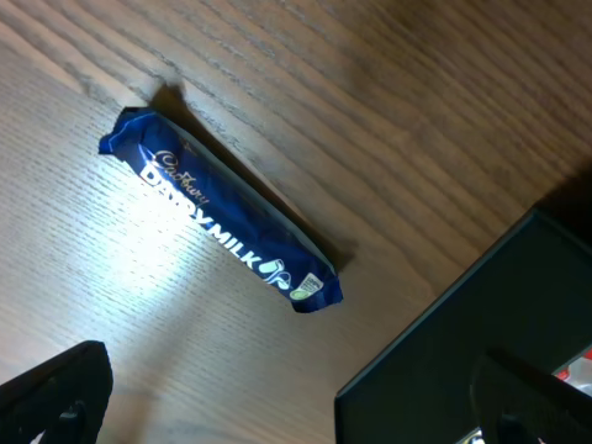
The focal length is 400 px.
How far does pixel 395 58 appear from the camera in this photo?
0.608 ft

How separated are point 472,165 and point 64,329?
276 mm

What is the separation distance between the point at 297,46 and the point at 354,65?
0.092ft

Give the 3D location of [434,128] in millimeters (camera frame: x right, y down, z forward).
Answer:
(68, -46, 199)

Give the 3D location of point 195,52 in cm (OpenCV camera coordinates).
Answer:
(-4.8, -8.0, 18.8)

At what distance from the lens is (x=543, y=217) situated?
205mm

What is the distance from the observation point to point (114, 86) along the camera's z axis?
0.20 metres

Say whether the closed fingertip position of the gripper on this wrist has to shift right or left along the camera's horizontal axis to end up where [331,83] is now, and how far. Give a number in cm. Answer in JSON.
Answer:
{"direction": "right", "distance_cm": 2.0}

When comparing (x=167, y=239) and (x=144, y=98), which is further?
(x=167, y=239)

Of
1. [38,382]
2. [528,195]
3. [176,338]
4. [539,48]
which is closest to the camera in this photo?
[38,382]

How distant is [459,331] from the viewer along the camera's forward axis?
215 millimetres

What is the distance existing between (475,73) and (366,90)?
50 mm

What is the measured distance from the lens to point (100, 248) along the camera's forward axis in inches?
9.39

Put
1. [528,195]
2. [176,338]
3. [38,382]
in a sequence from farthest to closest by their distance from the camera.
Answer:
1. [176,338]
2. [528,195]
3. [38,382]

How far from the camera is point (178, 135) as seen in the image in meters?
0.19

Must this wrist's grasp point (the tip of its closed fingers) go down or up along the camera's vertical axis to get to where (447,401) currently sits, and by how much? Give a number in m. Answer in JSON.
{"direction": "down", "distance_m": 0.054}

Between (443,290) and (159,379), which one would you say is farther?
(159,379)

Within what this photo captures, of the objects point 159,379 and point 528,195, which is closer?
point 528,195

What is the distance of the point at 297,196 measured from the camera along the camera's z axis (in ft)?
0.71

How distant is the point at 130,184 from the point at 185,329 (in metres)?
0.10

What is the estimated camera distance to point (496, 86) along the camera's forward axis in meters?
0.19

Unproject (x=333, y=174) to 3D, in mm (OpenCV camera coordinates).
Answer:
(20, -25, 211)

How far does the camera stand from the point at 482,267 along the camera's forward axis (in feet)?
0.74

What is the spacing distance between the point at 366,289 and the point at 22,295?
22.3 centimetres

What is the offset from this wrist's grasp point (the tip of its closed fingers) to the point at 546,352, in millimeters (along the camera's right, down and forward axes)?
(106, 20, 70)

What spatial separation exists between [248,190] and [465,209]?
11.6 centimetres

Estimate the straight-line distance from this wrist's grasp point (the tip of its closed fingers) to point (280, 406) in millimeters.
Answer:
219
